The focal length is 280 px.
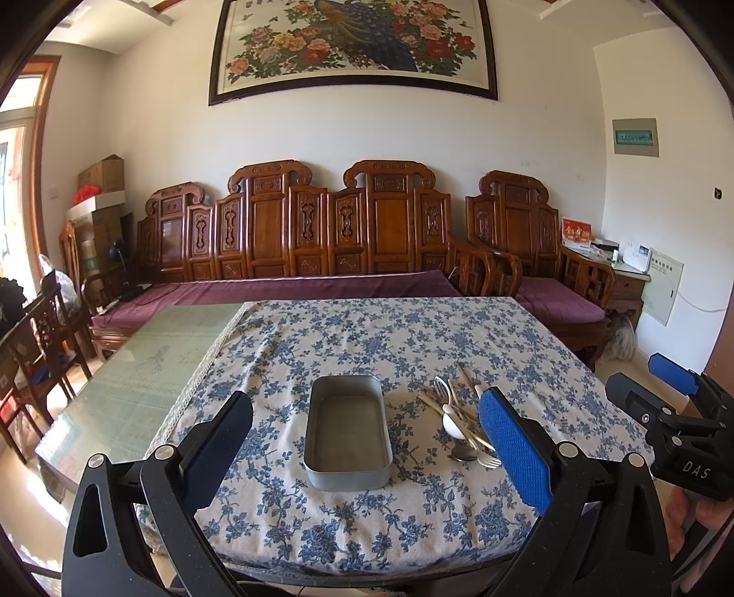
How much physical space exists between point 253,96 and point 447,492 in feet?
6.478

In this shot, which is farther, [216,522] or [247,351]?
[247,351]

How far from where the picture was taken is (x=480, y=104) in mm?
1284

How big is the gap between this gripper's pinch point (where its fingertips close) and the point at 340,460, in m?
0.331

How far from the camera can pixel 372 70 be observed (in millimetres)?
1193

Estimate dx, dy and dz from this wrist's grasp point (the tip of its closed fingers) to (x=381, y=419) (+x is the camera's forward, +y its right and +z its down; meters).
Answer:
(0.340, 0.027, 0.153)

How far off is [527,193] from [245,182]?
1739mm

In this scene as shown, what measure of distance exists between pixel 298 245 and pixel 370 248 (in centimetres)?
40.4

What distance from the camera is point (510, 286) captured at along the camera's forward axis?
41.84 inches

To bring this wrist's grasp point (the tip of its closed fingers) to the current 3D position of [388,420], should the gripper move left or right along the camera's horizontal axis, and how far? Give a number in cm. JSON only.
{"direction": "right", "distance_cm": 4.0}

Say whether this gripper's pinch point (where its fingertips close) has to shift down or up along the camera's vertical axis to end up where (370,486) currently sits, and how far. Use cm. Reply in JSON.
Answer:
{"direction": "down", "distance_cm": 20.6}

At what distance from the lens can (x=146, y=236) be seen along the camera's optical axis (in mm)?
1471

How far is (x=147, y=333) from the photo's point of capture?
0.728 metres

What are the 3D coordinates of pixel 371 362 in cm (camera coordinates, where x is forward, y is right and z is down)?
(63.6, 1.1, 11.3)

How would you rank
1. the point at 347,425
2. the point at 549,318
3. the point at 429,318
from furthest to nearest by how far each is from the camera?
the point at 549,318 > the point at 429,318 > the point at 347,425

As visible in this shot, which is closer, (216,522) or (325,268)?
(216,522)

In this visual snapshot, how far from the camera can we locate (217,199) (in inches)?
58.64

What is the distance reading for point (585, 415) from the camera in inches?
16.67

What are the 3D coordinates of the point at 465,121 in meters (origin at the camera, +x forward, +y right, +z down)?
(1.341, 0.599, -1.151)

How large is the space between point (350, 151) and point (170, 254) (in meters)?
1.318

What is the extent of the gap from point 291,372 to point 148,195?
1862 mm

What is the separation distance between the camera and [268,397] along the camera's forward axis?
521mm

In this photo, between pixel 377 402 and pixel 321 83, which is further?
pixel 321 83

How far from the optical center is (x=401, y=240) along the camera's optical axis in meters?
1.537

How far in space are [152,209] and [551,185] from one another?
2733 mm

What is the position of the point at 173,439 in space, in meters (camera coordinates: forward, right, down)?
(0.389, -0.354, 0.233)

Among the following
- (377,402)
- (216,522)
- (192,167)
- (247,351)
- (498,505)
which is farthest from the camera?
(192,167)
